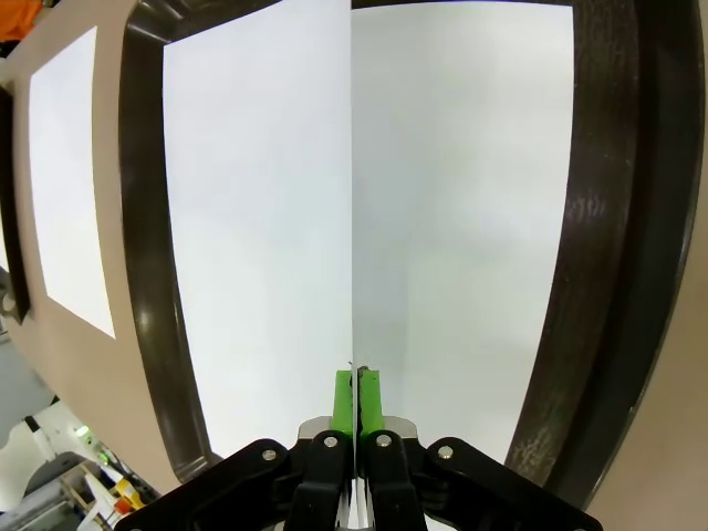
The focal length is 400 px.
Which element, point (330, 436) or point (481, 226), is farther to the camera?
point (481, 226)

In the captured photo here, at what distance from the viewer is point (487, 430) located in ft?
0.549

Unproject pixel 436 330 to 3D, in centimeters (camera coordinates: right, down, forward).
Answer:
(3.5, 2.3, 16.8)

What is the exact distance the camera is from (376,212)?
0.548 feet

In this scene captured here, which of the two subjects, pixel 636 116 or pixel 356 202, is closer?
pixel 636 116

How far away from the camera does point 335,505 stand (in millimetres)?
80

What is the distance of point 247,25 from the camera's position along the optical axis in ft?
0.562

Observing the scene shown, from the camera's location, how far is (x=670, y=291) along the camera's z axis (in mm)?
109

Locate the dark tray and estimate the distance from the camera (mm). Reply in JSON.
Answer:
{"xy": [149, 278], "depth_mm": 243}

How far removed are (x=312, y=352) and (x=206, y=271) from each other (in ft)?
0.274

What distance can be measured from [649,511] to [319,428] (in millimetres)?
180

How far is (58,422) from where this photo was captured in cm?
68.3

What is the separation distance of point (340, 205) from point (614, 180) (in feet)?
0.372

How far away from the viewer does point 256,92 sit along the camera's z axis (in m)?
0.180

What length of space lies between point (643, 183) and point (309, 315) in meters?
0.161

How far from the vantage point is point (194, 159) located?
21.2 cm

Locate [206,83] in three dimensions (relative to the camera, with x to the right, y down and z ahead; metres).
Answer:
(-0.083, -0.107, 0.194)

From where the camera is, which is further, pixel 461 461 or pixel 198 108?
pixel 198 108
